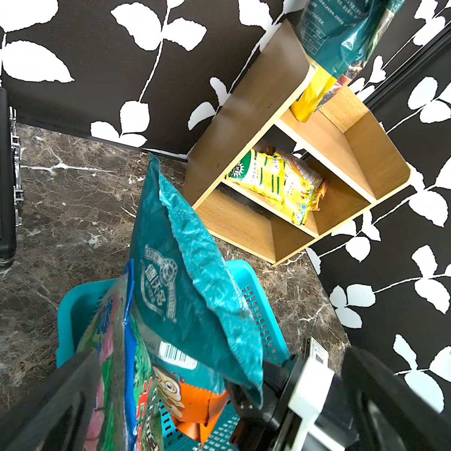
Prompt: Which direction and how far sideways to align the fingertips with the teal bag located at (189, 303) (metres)? Just the number. Use signs: + is right.
Response: -0.024

Prompt: From this vantage point, how far off is the teal bag located at (189, 303) (metres)? Just the number.
Response: 0.185

